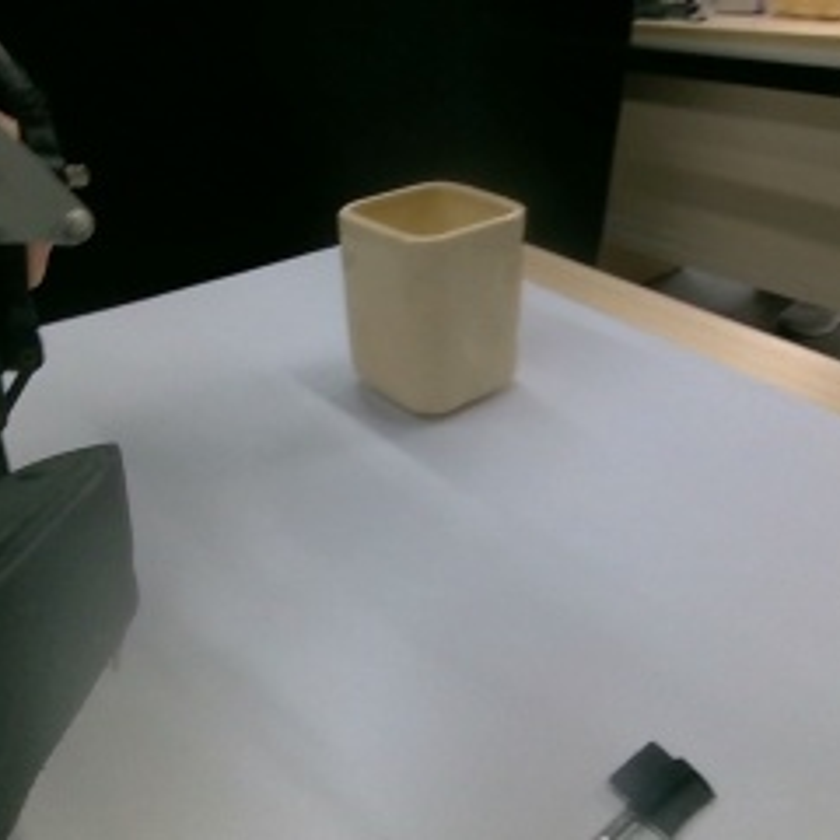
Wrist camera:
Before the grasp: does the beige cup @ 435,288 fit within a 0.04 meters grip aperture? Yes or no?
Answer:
No.
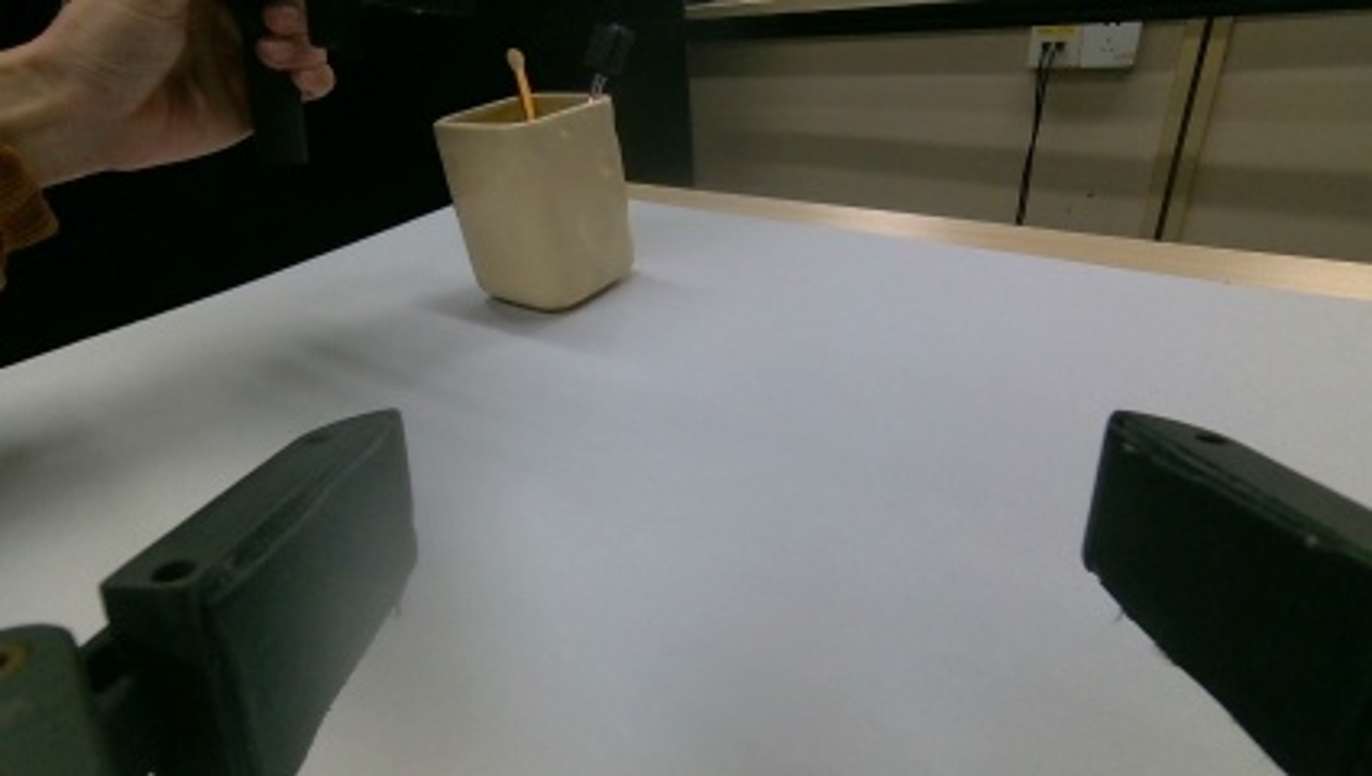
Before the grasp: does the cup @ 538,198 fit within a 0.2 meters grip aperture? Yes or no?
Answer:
Yes.
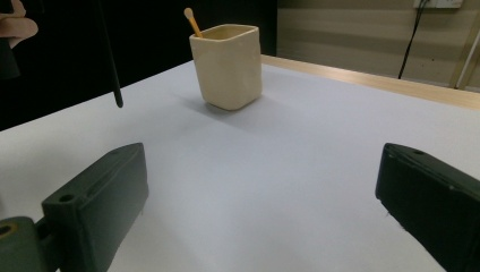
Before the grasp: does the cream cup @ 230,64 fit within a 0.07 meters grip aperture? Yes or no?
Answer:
No.
